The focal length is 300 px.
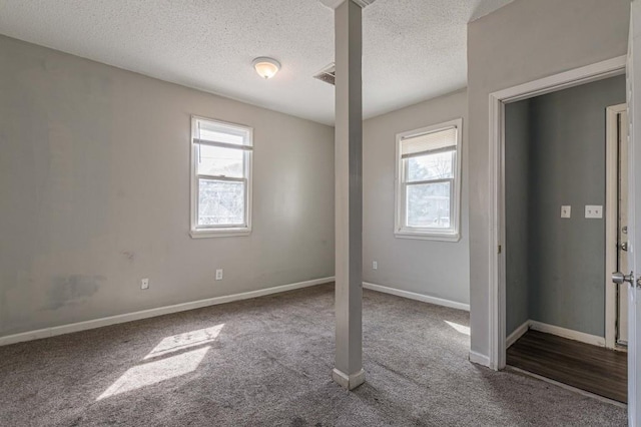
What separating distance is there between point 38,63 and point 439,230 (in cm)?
473

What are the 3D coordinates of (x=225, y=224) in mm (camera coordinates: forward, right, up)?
(4164, -1293, -144)

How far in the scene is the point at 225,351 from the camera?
2643 millimetres

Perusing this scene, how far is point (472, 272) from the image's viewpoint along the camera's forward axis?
2.48 metres

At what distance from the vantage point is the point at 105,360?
2.46 m

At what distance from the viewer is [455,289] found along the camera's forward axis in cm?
390

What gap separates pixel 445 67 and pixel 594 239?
221cm

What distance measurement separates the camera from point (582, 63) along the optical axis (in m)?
1.96

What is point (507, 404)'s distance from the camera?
190 centimetres

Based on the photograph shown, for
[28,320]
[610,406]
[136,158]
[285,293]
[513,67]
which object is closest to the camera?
[610,406]

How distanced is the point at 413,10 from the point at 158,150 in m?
3.02

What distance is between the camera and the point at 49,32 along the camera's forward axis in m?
2.69

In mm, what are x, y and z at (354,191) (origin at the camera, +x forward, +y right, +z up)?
(2105, 232, 149)

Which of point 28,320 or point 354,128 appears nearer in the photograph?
point 354,128

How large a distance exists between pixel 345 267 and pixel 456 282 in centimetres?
243

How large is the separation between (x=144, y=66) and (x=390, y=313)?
3931 millimetres

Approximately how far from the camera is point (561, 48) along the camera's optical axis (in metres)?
2.05

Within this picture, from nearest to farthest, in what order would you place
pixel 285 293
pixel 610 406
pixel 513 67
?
pixel 610 406, pixel 513 67, pixel 285 293

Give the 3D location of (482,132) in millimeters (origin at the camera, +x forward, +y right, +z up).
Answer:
(2404, 1276, 636)

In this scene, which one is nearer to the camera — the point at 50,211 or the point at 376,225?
the point at 50,211

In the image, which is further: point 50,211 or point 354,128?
point 50,211

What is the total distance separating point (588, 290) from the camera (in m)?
2.83

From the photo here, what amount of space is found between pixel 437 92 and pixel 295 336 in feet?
11.2
